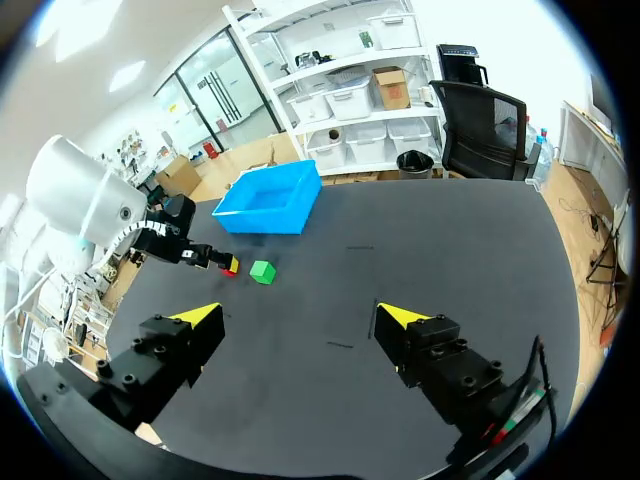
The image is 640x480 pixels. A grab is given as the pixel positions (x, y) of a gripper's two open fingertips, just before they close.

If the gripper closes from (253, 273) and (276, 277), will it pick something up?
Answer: Yes

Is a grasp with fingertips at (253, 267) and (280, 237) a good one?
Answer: No

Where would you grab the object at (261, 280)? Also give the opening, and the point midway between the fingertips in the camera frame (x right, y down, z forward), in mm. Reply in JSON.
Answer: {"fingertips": [[259, 291], [272, 260]], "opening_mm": 64, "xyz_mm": [-75, 75, 368]}

